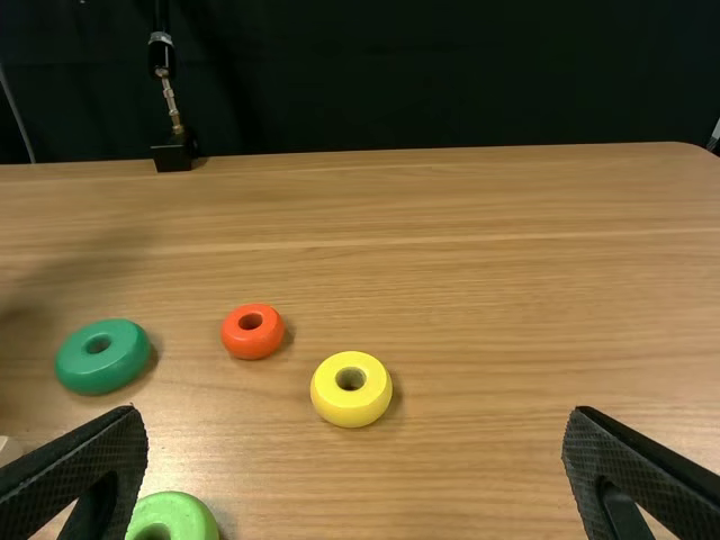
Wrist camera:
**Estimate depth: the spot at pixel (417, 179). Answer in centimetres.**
Its depth is about 52.0 centimetres.

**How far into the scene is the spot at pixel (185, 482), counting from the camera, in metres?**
I'd estimate 0.233 metres.

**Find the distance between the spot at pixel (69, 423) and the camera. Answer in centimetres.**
26.6 centimetres.

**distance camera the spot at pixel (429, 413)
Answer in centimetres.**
It's roughly 26.2 centimetres from the lens.

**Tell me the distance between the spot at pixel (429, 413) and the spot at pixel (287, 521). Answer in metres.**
Best guess: 0.099 metres.

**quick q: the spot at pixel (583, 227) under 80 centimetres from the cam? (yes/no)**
Yes

